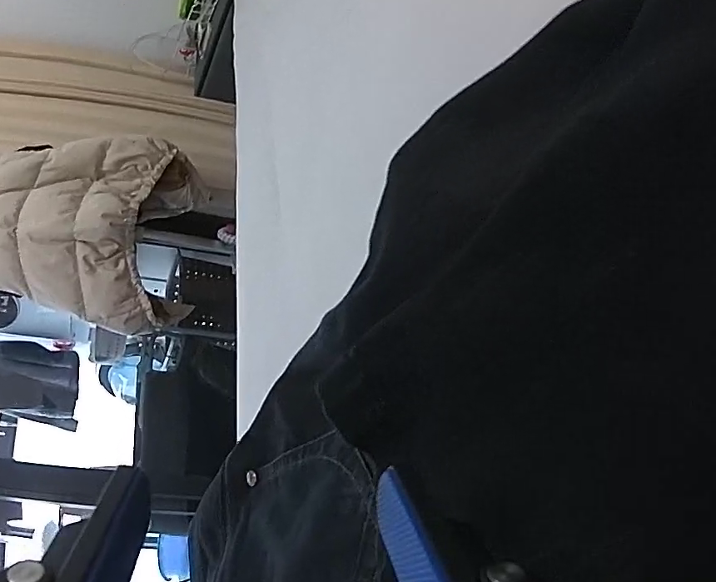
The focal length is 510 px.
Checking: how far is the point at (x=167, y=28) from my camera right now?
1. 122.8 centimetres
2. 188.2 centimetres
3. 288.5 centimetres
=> 2
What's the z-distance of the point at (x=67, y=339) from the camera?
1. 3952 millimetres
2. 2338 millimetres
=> 2
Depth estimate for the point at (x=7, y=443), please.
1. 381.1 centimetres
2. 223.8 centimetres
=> 2
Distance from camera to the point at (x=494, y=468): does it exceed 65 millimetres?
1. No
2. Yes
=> 2
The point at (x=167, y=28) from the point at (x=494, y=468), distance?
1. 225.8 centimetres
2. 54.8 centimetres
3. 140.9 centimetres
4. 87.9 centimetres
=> 1
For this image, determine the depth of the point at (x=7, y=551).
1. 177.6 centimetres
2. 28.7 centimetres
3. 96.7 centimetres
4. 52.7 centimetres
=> 1
